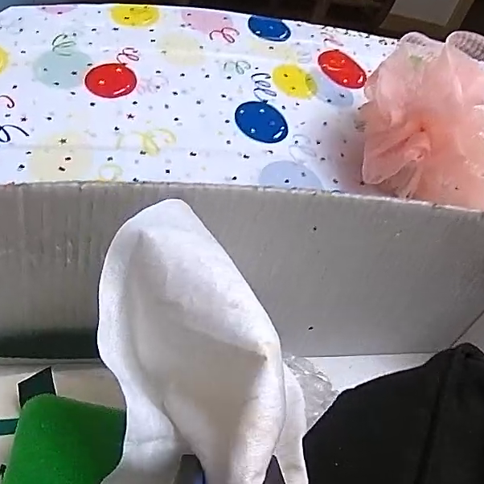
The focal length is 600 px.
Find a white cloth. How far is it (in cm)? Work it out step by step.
Location: (190, 344)
Endpoints: (126, 430), (303, 411)
Size in the image = sqrt((303 - 126)^2 + (430 - 411)^2) = 178 px
Actual size ≈ 4.1 cm
Distance = focal length * actual size / size in the image = 600 * 4.1 / 178 = 13.8 cm
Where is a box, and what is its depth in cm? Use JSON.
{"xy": [364, 286], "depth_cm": 25.5}
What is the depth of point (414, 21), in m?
1.95
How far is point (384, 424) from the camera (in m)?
0.19
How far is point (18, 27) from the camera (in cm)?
39.0
